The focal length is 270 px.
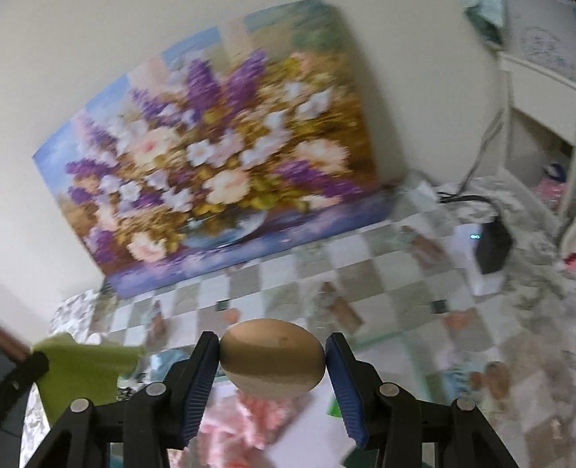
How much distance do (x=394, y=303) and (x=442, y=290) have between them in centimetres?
7.5

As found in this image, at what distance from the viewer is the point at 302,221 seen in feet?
1.50

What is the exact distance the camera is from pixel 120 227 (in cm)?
43.9

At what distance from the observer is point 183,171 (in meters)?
0.40

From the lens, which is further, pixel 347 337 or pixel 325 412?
pixel 347 337

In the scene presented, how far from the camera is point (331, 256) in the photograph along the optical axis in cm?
43.8

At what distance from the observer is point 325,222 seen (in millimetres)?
459

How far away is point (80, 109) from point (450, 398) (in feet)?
2.26

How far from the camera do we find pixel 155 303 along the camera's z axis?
0.48 meters

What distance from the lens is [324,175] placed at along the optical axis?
419 mm

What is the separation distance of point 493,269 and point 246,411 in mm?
363

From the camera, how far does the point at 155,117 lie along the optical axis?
355mm

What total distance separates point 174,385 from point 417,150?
1.808 feet

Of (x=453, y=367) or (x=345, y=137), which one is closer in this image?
(x=453, y=367)

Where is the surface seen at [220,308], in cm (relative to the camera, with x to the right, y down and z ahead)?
(-11.3, 12.3, 42.6)

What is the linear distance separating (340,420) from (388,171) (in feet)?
1.48

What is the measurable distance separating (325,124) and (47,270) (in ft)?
2.75

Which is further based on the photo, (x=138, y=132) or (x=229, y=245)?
(x=229, y=245)

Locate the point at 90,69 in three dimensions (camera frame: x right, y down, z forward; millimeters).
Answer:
(-325, -302, 304)

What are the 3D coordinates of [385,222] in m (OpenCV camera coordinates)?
(0.172, -0.023, 0.457)

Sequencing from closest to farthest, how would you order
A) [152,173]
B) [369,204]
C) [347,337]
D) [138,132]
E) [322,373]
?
1. [322,373]
2. [347,337]
3. [138,132]
4. [152,173]
5. [369,204]

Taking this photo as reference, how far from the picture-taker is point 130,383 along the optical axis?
0.36 m

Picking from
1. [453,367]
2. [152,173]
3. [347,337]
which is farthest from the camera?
[152,173]
